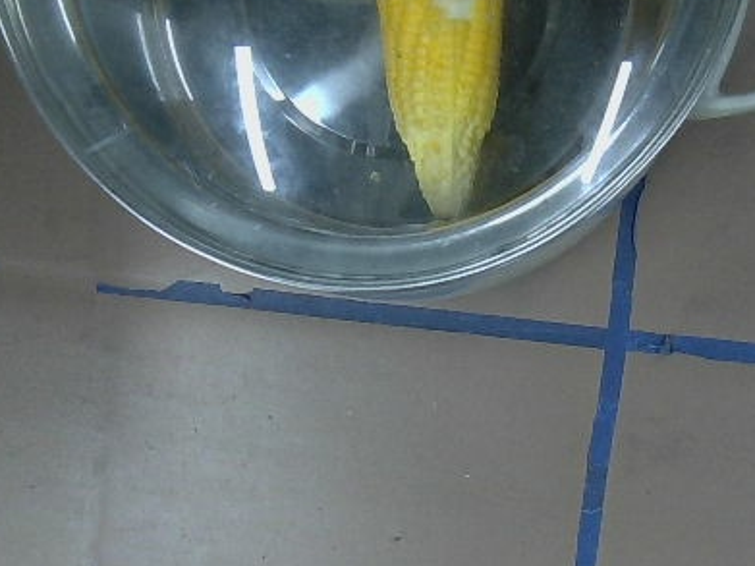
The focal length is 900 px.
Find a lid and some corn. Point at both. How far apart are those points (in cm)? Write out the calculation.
Lid: pixel (419, 132), depth ≈ 33.2 cm
Corn: pixel (441, 20), depth ≈ 31.9 cm
Offset across the image ≈ 3.7 cm
Depth offset = 33.2 - 31.9 = 1.3 cm
Total distance = sqrt(offset across the image^2 + depth offset^2) = sqrt(3.7^2 + 1.3^2) = 3.9 cm
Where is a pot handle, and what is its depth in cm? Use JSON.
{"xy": [715, 103], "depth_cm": 29.3}
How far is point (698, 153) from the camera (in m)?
0.41
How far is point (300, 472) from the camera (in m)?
0.43
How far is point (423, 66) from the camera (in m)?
0.32
